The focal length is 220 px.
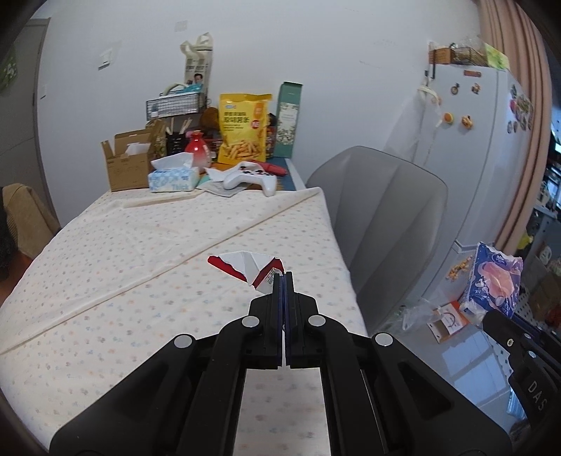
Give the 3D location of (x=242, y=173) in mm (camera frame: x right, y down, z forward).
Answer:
(-110, -147, 604)

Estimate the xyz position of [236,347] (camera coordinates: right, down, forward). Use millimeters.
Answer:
(-15, 42, 64)

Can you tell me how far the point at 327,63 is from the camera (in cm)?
79.6

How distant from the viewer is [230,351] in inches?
2.41

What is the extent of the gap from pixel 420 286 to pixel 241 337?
1249mm

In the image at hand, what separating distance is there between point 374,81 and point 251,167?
80.9 centimetres

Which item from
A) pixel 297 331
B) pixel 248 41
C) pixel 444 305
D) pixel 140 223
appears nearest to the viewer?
pixel 297 331

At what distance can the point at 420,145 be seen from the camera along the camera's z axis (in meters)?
0.94

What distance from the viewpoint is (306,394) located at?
0.18m

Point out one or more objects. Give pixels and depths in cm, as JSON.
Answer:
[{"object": "yellow snack bag", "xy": [242, 128], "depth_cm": 74.7}, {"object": "table", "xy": [140, 253], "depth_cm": 34.1}, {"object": "cardboard box", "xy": [126, 165], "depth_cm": 52.4}, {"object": "white game controller", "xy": [251, 179], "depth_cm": 59.5}, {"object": "tissue box", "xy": [174, 175], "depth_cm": 53.4}]

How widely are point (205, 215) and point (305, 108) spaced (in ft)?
2.50

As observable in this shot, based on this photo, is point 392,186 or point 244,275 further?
point 392,186

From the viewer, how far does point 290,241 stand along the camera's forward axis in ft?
1.39

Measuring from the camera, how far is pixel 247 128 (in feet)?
2.46

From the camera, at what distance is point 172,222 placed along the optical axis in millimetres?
415

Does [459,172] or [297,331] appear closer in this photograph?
[297,331]

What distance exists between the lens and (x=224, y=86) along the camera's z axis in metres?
0.83

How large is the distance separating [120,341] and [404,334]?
3.973 ft
